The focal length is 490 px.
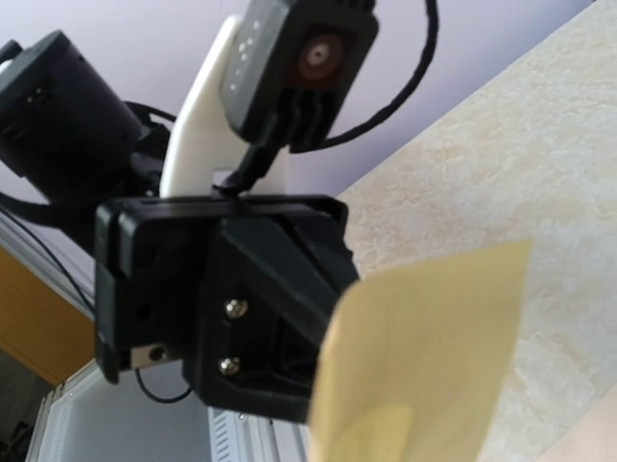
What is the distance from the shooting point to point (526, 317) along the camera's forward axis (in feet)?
1.349

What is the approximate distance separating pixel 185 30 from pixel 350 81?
22.86 inches

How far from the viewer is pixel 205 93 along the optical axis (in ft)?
0.505

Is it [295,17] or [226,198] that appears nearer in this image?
[295,17]

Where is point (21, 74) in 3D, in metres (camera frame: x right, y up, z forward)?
(-0.107, 0.060, 0.167)

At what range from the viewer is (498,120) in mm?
639

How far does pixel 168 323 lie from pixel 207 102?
0.074 metres

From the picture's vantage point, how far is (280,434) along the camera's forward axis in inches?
19.35

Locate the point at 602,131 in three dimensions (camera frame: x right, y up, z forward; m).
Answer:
(0.337, 0.113, 0.500)

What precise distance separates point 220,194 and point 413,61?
637 millimetres

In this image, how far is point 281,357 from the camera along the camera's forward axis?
0.166m

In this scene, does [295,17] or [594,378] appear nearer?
[295,17]

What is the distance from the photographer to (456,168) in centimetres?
62.5

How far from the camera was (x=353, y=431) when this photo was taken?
0.112 meters

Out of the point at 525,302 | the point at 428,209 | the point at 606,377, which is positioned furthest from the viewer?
the point at 428,209

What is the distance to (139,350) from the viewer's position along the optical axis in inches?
6.38

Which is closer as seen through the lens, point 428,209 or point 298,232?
point 298,232

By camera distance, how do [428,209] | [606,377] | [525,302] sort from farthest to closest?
[428,209] → [525,302] → [606,377]

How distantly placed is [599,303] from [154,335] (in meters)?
0.367

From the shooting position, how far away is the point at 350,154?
2.559 ft

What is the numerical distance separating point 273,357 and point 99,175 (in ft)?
0.358

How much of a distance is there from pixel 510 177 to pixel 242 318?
0.484 m

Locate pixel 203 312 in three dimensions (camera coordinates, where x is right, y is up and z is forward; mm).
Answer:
(-32, -26, 155)
